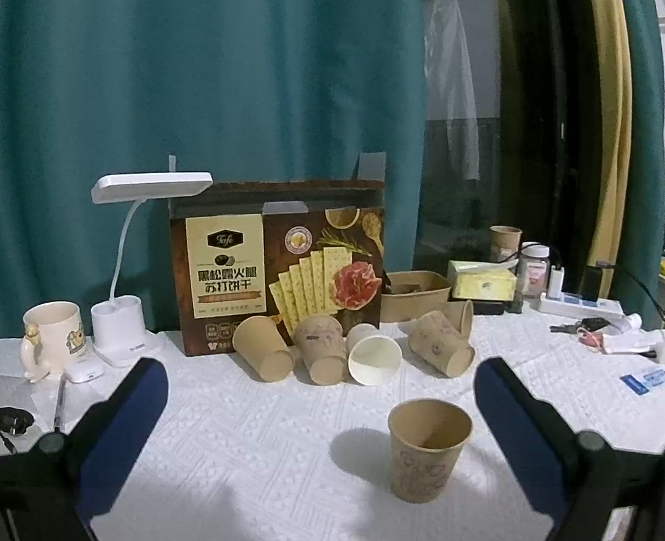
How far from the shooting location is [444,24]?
1387mm

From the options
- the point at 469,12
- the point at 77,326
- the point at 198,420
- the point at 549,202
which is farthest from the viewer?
the point at 469,12

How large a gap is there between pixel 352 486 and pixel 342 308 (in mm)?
325

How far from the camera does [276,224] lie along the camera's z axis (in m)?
0.535

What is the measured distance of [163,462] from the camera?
12.93 inches

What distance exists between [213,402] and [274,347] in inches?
4.35

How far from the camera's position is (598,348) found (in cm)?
52.8

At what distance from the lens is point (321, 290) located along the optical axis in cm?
59.0

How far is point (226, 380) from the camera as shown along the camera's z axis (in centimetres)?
49.1

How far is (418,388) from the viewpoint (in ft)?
1.579

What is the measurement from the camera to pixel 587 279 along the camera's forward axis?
0.658 meters

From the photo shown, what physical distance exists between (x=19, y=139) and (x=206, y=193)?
36.6 centimetres

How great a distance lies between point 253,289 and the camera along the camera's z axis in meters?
0.550

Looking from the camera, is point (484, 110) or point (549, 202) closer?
point (549, 202)

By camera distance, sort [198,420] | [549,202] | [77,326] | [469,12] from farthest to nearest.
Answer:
[469,12] → [549,202] → [77,326] → [198,420]

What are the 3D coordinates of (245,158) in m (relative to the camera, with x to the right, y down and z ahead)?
(-0.148, -0.190, 0.607)

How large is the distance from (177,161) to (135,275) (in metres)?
0.212

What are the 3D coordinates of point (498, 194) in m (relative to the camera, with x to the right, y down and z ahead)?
(0.662, -0.293, 1.373)

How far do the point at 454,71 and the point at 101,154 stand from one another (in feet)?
4.835

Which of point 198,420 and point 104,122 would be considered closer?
point 198,420

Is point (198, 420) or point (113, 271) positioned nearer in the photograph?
point (198, 420)

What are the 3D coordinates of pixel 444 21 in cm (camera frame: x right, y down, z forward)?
(52.2, -111.6, 137.9)

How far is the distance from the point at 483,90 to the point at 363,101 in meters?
1.019
